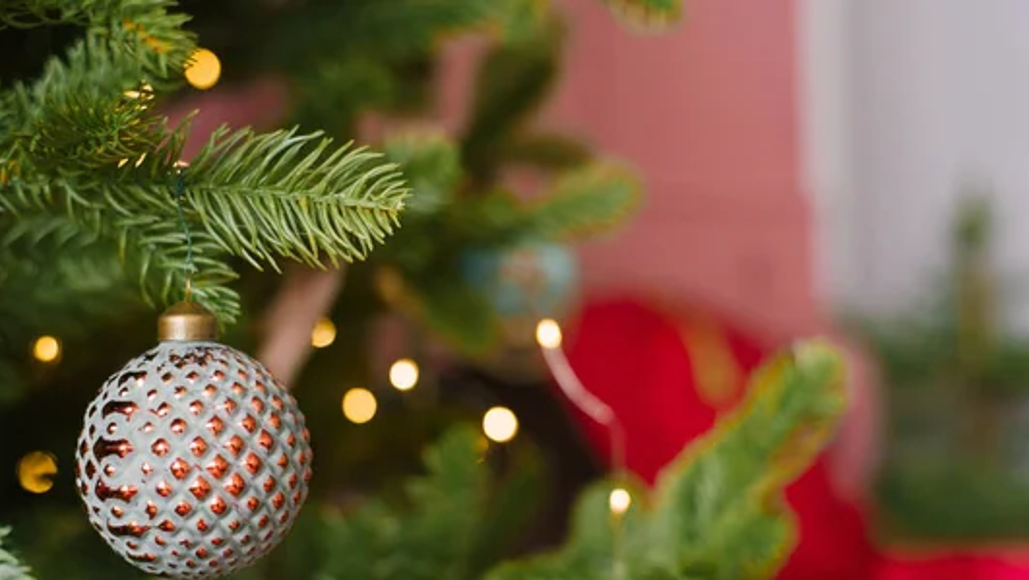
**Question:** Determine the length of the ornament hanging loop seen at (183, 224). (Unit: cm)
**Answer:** Approximately 4.4 centimeters.

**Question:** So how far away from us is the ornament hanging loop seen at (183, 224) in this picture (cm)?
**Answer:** Approximately 62.0 centimeters.

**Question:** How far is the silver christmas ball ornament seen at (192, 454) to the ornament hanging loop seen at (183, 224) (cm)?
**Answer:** Approximately 7.5 centimeters.

